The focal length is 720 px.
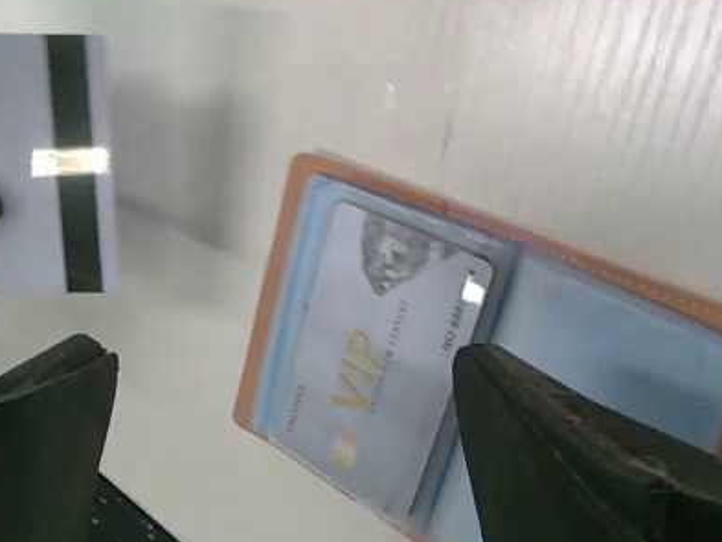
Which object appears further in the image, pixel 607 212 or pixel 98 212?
pixel 98 212

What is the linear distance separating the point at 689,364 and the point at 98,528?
0.28 m

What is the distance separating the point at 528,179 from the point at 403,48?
0.188 feet

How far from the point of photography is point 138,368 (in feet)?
1.01

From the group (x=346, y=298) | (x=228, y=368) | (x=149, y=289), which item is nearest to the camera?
(x=346, y=298)

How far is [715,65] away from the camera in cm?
17.4

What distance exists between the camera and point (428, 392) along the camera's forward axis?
21.2 cm

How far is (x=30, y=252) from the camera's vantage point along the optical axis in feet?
0.74

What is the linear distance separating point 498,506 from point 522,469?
15 mm

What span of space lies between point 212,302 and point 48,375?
0.546 ft

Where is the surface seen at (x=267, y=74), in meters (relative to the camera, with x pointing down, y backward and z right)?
(-0.070, -0.253, -0.033)

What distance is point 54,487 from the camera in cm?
10.9

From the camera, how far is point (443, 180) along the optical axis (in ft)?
0.71

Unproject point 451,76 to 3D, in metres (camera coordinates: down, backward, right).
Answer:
(-0.057, -0.213, 0.026)

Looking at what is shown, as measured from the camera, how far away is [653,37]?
181 mm

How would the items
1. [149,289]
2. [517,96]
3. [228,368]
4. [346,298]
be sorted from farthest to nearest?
[149,289], [228,368], [346,298], [517,96]

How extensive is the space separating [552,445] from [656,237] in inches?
4.08

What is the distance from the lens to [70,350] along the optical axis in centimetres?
12.7

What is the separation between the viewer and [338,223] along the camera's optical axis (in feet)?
0.73

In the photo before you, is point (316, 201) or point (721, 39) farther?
point (316, 201)

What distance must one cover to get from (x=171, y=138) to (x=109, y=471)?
0.528 feet

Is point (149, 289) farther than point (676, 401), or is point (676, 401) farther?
point (149, 289)

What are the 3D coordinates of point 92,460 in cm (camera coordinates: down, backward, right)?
(3.6, -13.1, -5.0)
